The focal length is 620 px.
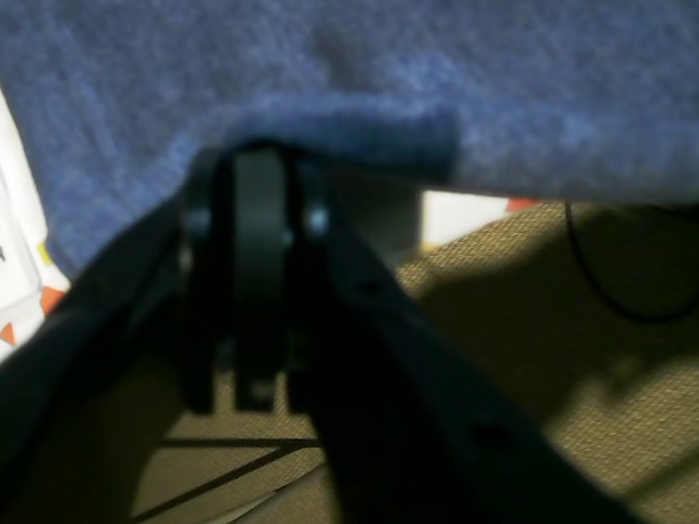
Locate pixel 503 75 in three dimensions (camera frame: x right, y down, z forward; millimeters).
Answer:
(28, -35, 120)

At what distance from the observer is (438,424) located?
6.7 cm

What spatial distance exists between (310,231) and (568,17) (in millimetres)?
67

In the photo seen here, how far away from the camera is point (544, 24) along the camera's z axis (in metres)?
0.12

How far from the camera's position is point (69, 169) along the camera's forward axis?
0.14m

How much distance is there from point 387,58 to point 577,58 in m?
0.03

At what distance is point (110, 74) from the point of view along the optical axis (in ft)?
0.46

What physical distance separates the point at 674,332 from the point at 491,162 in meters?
0.78

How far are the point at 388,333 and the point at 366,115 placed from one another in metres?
0.05

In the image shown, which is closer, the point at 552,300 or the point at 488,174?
the point at 488,174

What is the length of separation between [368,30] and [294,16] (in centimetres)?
1.7

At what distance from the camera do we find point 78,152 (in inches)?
5.48

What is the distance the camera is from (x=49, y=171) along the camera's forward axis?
144 millimetres

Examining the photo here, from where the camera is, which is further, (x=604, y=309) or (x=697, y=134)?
(x=604, y=309)

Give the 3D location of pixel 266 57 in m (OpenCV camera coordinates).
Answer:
(-0.018, -0.044, 0.132)

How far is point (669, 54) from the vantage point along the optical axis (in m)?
0.12

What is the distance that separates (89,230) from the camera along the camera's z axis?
0.14 meters

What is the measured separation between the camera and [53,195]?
0.14 metres

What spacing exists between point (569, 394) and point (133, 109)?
2.618ft

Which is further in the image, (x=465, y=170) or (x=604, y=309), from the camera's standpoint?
(x=604, y=309)

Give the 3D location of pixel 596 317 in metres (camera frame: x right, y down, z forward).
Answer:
(0.297, 0.068, 0.826)
